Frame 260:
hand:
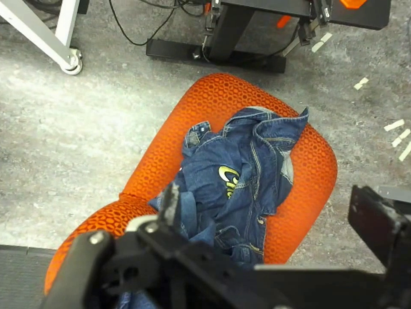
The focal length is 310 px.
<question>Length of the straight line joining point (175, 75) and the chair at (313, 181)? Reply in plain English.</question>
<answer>Straight line: 81.3 centimeters.</answer>
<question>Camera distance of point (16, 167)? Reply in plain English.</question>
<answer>131.6 centimeters or so.</answer>
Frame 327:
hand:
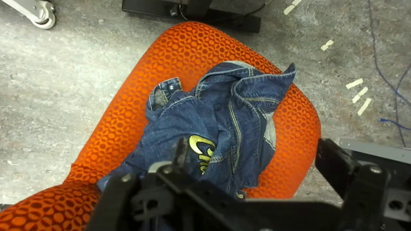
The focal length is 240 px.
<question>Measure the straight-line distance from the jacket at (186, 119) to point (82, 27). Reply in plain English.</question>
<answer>Just about 84.2 centimeters.</answer>
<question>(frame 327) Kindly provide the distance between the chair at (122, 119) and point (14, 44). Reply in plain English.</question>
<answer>Somewhere around 80.3 centimeters.</answer>
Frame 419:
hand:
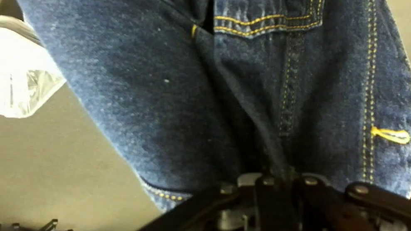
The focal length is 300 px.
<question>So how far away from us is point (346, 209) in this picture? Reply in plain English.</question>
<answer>Close to 9.7 centimeters.</answer>
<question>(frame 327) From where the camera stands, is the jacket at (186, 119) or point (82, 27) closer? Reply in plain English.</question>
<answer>Pretty sure it's the jacket at (186, 119).</answer>
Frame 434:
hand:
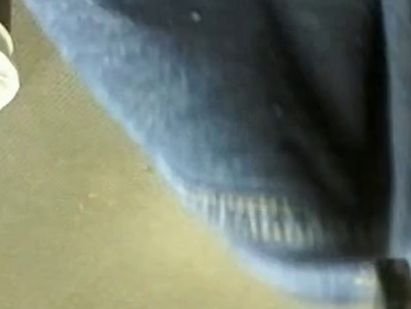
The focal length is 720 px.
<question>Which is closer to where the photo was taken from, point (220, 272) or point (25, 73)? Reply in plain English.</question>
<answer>The closer one is point (25, 73).</answer>
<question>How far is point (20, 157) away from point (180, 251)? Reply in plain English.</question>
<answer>roughly 57.9 centimeters</answer>
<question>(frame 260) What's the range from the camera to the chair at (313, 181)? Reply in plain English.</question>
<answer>85.8 centimeters from the camera.</answer>
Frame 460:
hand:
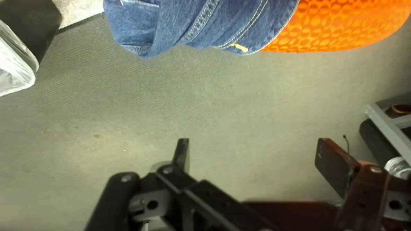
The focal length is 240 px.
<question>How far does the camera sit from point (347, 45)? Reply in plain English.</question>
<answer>Depth: 34.5 centimeters.</answer>
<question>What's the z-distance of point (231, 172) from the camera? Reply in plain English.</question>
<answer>Its depth is about 229.6 centimeters.</answer>
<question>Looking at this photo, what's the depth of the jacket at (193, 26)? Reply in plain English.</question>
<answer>Depth: 27.8 centimeters.</answer>
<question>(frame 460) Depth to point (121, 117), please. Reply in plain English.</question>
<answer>It's roughly 167.3 centimeters from the lens.</answer>
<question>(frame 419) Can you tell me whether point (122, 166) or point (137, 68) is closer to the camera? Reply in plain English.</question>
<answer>Point (137, 68).</answer>
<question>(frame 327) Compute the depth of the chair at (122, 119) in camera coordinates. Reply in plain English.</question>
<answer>Depth: 51.8 centimeters.</answer>
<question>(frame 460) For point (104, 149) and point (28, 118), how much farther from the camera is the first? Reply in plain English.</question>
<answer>I'd say 27.3 centimeters.</answer>
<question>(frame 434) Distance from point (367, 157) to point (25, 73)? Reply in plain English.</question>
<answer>About 166.4 centimeters.</answer>
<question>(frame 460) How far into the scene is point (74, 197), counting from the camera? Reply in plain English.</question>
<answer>That's 225.7 centimeters.</answer>
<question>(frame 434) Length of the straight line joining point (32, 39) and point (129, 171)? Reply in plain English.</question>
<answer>They're about 46.8 centimeters apart.</answer>
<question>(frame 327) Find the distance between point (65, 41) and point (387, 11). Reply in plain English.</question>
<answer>Close to 165.2 centimeters.</answer>
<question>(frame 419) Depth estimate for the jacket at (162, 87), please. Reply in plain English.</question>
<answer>I'd estimate 15.2 centimeters.</answer>
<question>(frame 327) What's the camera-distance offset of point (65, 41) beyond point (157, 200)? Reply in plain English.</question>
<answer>88.4 centimeters, approximately.</answer>
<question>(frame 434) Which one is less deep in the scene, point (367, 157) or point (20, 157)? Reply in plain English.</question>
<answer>Point (367, 157) is nearer.</answer>
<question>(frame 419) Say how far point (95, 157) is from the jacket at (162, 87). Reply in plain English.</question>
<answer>They're about 229.0 centimeters apart.</answer>
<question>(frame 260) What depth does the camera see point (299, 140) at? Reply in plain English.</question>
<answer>About 87.4 centimeters.</answer>
